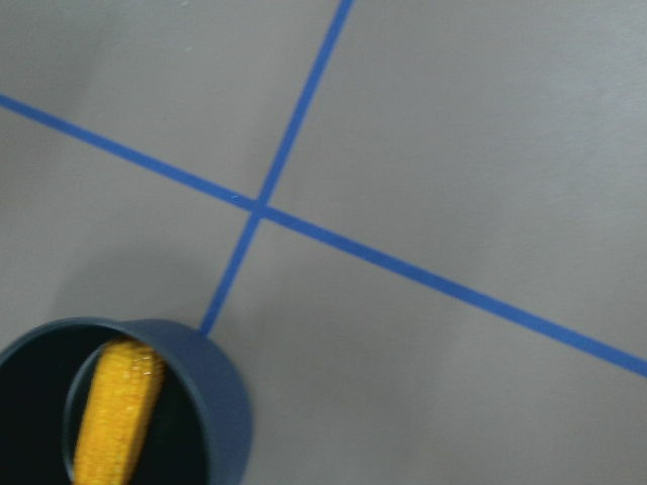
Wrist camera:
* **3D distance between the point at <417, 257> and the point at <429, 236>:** 17 millimeters
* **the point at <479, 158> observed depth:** 335 millimeters
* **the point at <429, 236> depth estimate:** 335 millimeters
